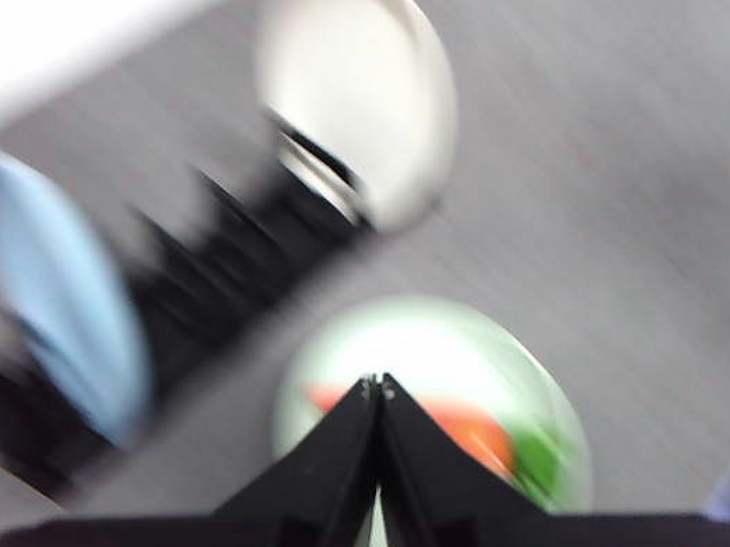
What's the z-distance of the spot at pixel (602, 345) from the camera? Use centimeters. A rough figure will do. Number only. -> 48
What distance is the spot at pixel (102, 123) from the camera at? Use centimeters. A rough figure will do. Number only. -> 70
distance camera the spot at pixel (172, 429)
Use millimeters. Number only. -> 492
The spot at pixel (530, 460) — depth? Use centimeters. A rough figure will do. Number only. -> 43
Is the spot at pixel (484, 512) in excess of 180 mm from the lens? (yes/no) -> No.
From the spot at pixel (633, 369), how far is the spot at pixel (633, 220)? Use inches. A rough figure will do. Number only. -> 6
